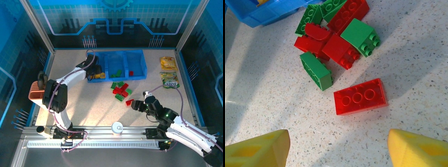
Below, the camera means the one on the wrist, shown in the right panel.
(1) how far between the spot at pixel column 247, row 130 and the translucent red flat brick at column 360, row 96
(Unit: cm) Leave out the unit.
Solution: 28.3
(2) Which object, the spot at pixel column 266, row 79 or the spot at pixel column 402, row 25, has more distance to the camera?
Solution: spot at pixel column 266, row 79
(3) I need to know: is the translucent red flat brick at column 360, row 96 over 10 cm from the camera?
Solution: Yes
(4) How far away does the spot at pixel column 320, row 115 sit from the point where this was shot? (Unit: cm) Leave out the unit.
Solution: 22.8
